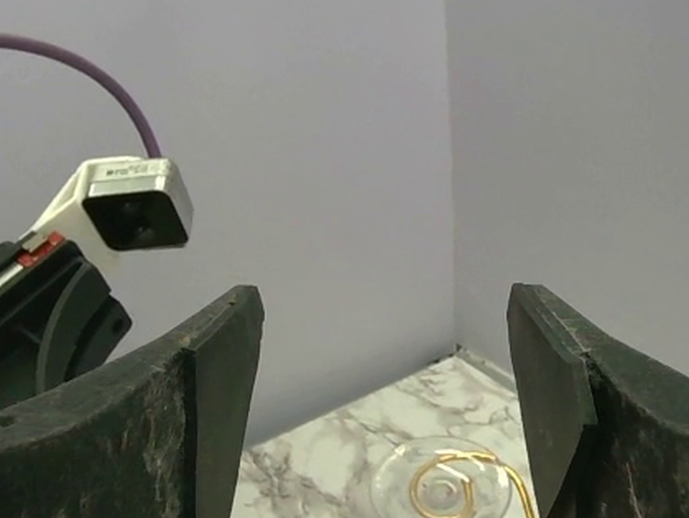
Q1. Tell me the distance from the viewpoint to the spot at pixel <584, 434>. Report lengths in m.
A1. About 0.088 m from the camera.

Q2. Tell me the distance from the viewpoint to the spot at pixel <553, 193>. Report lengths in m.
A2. About 0.821 m from the camera.

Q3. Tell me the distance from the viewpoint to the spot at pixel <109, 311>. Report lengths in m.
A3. About 0.317 m from the camera.

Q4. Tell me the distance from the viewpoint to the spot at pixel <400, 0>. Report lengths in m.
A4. About 0.843 m from the camera.

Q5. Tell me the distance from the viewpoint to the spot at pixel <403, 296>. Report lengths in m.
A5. About 1.008 m from the camera.

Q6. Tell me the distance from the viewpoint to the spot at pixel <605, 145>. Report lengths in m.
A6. About 0.727 m from the camera.

